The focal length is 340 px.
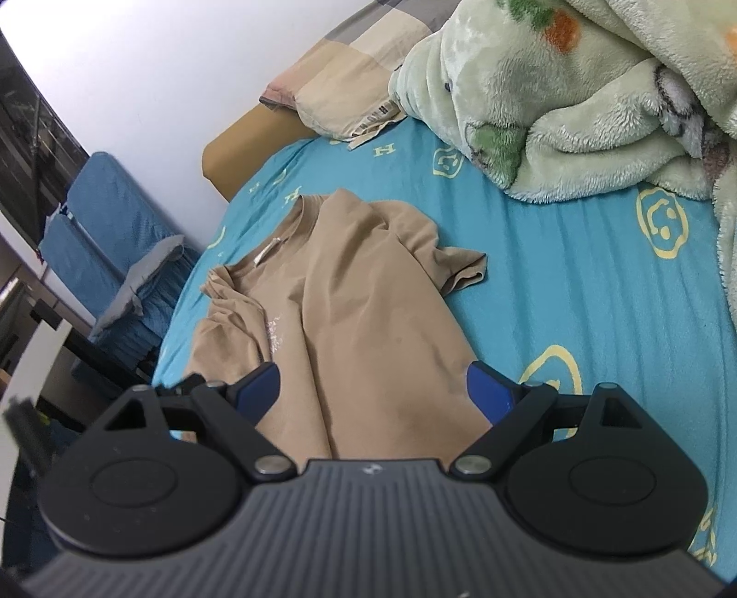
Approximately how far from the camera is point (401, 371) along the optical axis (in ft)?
0.783

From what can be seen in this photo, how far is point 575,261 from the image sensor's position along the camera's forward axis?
0.784ft

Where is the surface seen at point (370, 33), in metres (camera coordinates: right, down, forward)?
(-0.010, -0.629, 0.688)

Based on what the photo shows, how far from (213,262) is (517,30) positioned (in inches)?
24.87

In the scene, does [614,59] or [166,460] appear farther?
[614,59]

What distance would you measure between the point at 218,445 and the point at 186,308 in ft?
1.969

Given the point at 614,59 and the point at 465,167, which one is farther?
the point at 465,167

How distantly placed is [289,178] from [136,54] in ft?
2.781

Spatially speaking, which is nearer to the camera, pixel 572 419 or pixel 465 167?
pixel 572 419

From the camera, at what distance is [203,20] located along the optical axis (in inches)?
29.32

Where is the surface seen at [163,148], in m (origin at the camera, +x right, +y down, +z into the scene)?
(-0.767, -0.496, 1.006)

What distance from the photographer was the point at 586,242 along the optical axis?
241mm

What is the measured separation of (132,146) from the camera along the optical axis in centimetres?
97.5

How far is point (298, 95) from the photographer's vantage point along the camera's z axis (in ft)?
2.400

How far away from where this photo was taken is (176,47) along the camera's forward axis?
30.80 inches

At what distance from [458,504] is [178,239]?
1308mm

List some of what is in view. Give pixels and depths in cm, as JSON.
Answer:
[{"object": "patchwork pillow", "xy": [350, 78], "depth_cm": 68.6}, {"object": "fluffy pale green blanket", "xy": [576, 92], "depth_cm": 22.4}]

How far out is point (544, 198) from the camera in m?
0.286
